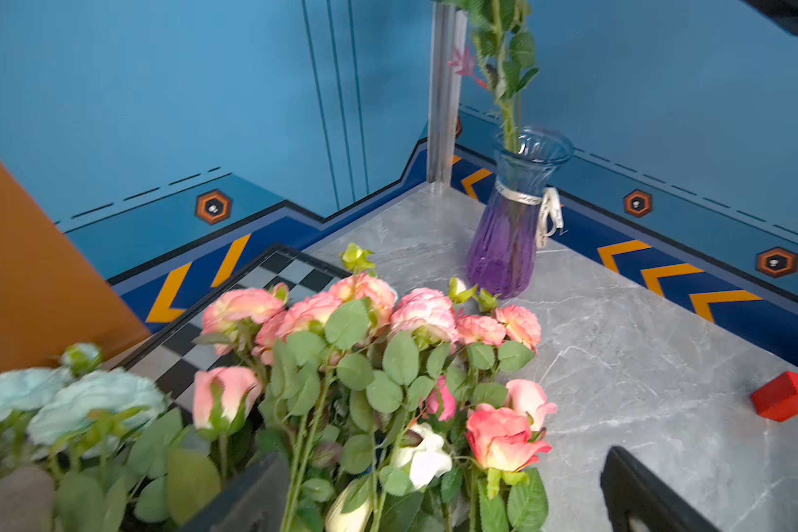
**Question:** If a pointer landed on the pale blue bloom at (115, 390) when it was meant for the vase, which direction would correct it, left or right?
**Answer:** Right.

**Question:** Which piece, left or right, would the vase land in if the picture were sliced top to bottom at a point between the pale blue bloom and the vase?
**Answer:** Right.

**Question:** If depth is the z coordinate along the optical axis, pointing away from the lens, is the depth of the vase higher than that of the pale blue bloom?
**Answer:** Yes.

